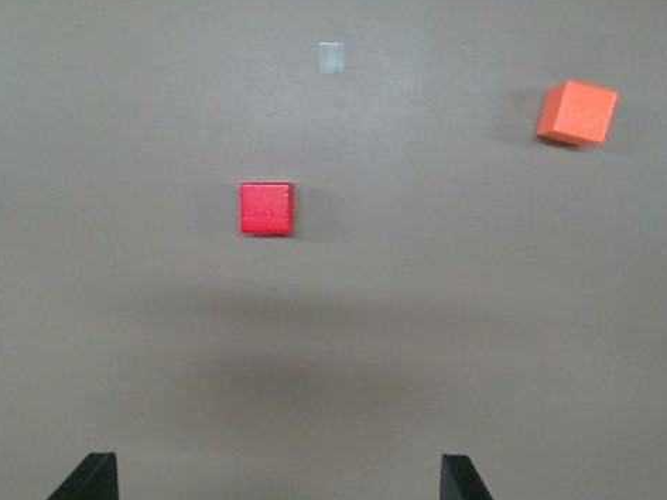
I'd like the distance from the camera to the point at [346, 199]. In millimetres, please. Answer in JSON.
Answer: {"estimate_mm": 582}
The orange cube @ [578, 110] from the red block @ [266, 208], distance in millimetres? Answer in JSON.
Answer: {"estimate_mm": 311}
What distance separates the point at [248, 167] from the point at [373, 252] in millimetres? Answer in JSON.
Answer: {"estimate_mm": 161}
